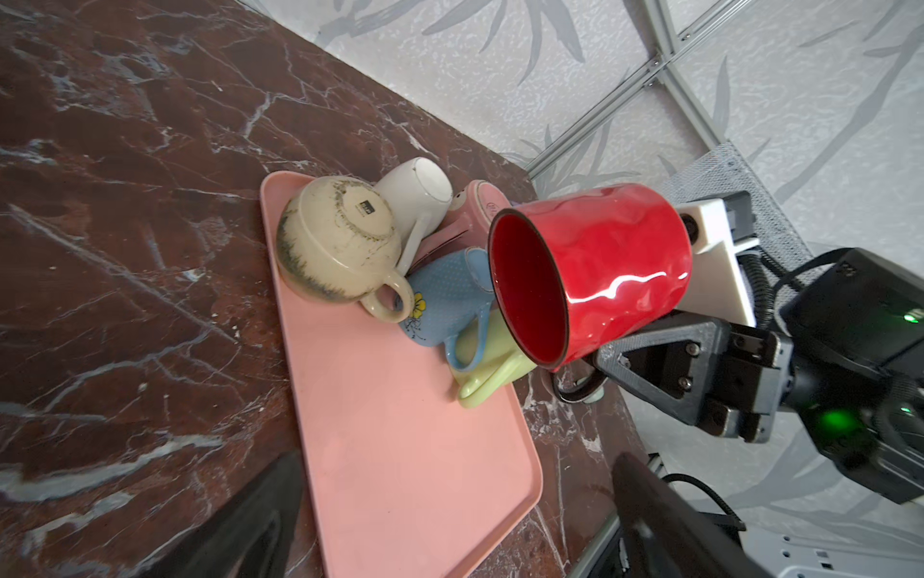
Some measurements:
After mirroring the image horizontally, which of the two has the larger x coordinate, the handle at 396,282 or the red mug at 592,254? the handle
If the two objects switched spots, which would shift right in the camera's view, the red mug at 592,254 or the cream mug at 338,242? the cream mug
